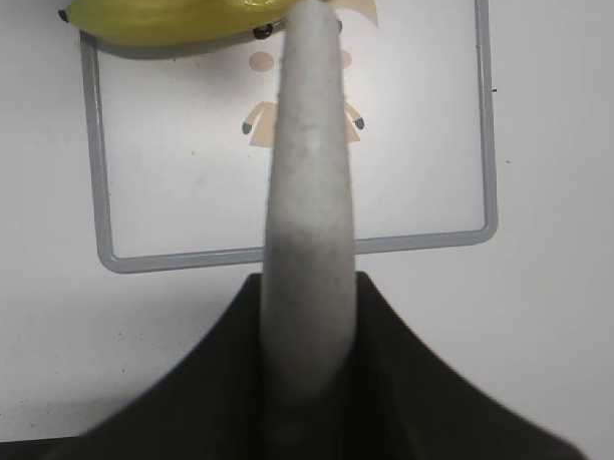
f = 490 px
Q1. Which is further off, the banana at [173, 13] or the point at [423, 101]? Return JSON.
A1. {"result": "point at [423, 101]"}

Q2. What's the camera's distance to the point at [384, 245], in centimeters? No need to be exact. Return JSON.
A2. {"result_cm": 28}

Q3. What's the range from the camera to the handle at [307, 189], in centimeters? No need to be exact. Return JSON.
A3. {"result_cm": 8}

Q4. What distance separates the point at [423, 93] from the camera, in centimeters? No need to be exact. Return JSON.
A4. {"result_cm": 28}

